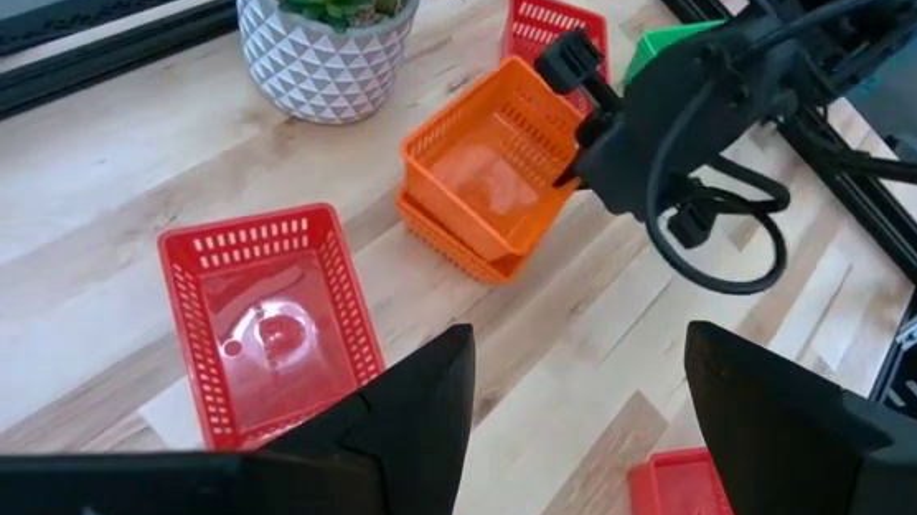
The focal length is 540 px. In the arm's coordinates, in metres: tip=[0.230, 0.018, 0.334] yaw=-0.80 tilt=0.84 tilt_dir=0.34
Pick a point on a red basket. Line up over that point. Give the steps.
Red basket: at (282, 354)
Where the gripper would land: (349, 443)
Error right in the image ≈ -0.056 m
Error up in the image ≈ 0.063 m
Image right, in the arm's axes = (cos(yaw), sin(yaw)) = (cos(-0.80), sin(-0.80)) = (0.697, -0.717)
Image up, in the arm's axes = (-sin(yaw), cos(yaw)) = (0.717, 0.697)
Move = error right × image right + error up × image up = -0.056 × (0.697, -0.717) + 0.063 × (0.717, 0.697) = (0.006, 0.084) m
Target = tip + move = (0.230, 0.018) + (0.006, 0.084) = (0.236, 0.102) m
Distance to move = √(0.006² + 0.084²) = 0.084 m
Lined up already (within 0.02 m)? 0.084 ≥ 0.02, so no
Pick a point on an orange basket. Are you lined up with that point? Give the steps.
Orange basket: at (495, 273)
Where the gripper would land: (349, 443)
Error right in the image ≈ 0.095 m
Error up in the image ≈ 0.135 m
Image right, in the arm's axes = (cos(yaw), sin(yaw)) = (cos(-0.80), sin(-0.80)) = (0.697, -0.717)
Image up, in the arm's axes = (-sin(yaw), cos(yaw)) = (0.717, 0.697)
Move = error right × image right + error up × image up = 0.095 × (0.697, -0.717) + 0.135 × (0.717, 0.697) = (0.163, 0.026) m
Target = tip + move = (0.230, 0.018) + (0.163, 0.026) = (0.393, 0.044) m
Distance to move = √(0.163² + 0.026²) = 0.165 m
Lined up (within 0.02 m)? 0.165 ≥ 0.02, so no
